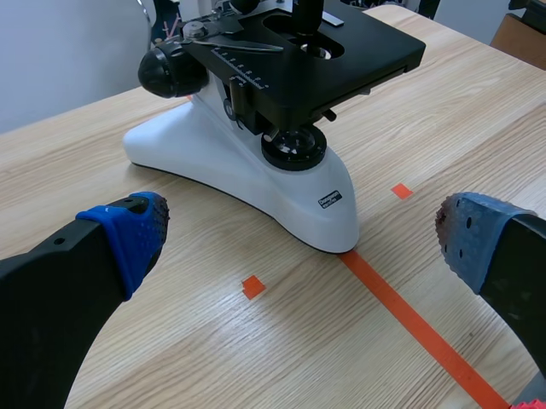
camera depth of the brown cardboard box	37.6 inches.
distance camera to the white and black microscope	8.7 inches.
